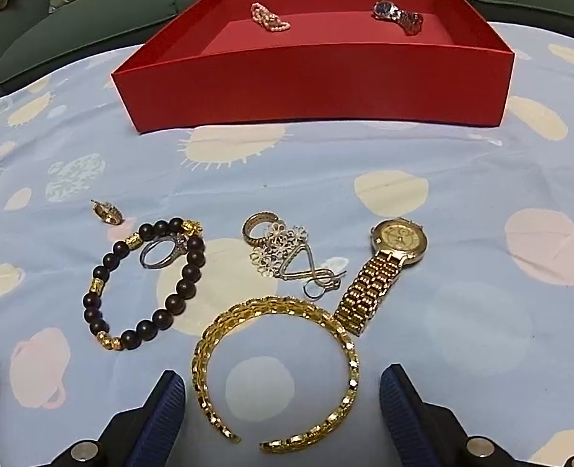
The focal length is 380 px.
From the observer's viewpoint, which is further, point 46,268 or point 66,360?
point 46,268

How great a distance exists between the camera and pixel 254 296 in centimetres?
15.0

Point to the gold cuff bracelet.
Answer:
(277, 371)

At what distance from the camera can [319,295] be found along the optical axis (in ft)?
0.477

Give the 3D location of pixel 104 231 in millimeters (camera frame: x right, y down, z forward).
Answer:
(-100, -3, 192)

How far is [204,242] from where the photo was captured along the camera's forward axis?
0.173m

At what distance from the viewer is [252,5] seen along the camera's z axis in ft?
1.232

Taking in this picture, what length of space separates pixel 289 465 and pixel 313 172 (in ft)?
0.451

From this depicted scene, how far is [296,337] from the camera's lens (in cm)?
13.5

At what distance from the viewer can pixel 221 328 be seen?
5.52 inches

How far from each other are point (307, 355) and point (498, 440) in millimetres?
74

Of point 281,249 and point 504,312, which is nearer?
point 504,312

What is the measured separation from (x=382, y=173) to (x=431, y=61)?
0.070 metres

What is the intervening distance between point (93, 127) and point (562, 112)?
36.1 centimetres

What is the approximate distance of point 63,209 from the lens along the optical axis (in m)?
0.214

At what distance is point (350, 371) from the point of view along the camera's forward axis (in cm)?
12.3

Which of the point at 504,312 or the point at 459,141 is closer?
the point at 504,312

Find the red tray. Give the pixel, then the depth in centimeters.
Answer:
(317, 85), 20.6 centimeters

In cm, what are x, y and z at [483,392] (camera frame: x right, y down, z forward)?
(6.8, 5.2, 10.9)
